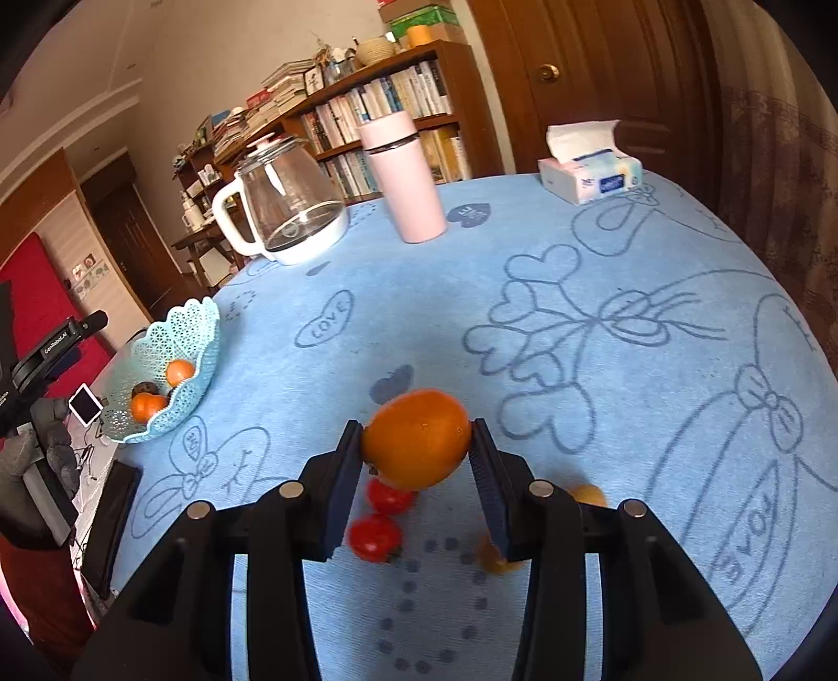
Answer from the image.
| the duller orange fruit at pixel (417, 438) grip opening | 1.5 inches |
| point-to-point distance the tomato at pixel (373, 535)–the tissue box at pixel (595, 176) | 17.0 inches |
| farther target (the duller orange fruit at pixel (417, 438), the tissue box at pixel (595, 176)) | the tissue box |
